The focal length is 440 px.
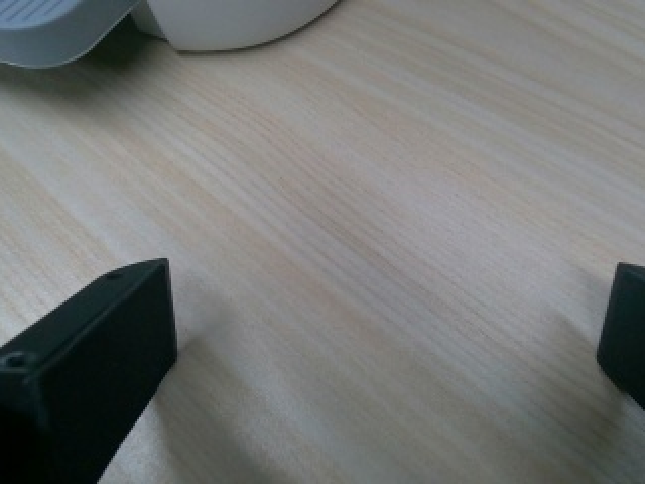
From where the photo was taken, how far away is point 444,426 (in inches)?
3.56

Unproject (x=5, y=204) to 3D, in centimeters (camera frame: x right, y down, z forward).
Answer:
(-8.4, -1.0, 11.9)

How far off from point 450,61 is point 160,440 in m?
0.132

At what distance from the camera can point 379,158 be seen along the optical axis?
0.122 m

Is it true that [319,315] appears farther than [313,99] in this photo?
No

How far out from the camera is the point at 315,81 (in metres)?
0.135

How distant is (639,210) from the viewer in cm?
11.1

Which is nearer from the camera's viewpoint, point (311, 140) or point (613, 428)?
point (613, 428)

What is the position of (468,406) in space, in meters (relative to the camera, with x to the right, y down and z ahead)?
(0.031, 0.035, 0.092)

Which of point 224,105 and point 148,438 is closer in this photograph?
point 148,438

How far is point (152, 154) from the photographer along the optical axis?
12.5 cm

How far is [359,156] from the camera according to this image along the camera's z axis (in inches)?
4.81

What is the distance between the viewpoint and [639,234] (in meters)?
0.108

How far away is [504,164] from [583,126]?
2.9cm

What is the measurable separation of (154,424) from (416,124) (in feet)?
0.334

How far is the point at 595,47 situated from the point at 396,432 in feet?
0.446

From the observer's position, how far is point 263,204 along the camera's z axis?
0.116 m

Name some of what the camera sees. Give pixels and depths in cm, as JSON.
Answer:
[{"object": "pedal", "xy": [27, 31], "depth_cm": 10.2}]
